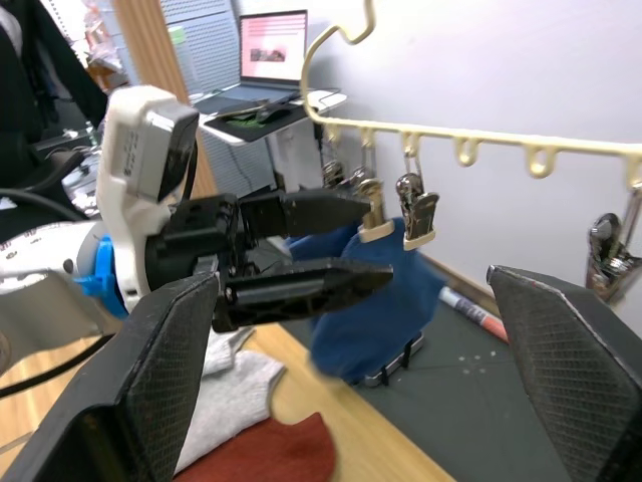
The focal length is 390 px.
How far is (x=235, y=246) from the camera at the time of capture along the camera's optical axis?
0.199 meters

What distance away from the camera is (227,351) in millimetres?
402

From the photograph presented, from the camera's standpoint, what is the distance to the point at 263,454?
32.7 cm

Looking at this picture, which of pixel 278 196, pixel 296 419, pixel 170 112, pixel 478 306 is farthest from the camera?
pixel 478 306

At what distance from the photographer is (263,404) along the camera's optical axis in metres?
0.356

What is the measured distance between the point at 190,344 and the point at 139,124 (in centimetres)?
10.8

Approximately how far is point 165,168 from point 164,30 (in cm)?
35.2

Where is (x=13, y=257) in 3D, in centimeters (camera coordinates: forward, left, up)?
(19.5, 15.5, -0.9)

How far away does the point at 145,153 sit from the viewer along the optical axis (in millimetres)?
159

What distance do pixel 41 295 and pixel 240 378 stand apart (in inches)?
9.06

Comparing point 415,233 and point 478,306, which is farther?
point 478,306

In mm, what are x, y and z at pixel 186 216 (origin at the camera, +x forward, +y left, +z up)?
(199, 69, 11)

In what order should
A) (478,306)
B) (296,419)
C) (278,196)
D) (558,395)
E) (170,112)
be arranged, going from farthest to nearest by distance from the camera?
(478,306) → (296,419) → (278,196) → (170,112) → (558,395)

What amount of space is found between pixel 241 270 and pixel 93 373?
0.137 m

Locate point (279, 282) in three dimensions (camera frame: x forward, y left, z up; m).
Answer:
(0.171, 0.018, -0.019)

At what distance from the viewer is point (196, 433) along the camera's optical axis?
34.2 centimetres

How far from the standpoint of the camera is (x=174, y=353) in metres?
0.074

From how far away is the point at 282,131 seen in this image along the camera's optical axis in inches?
45.11

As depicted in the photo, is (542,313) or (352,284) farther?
(352,284)

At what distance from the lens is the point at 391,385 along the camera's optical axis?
1.064 m

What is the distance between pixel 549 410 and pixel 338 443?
291 millimetres

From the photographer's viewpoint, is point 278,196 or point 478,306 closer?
point 278,196

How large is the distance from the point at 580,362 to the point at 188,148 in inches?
6.60
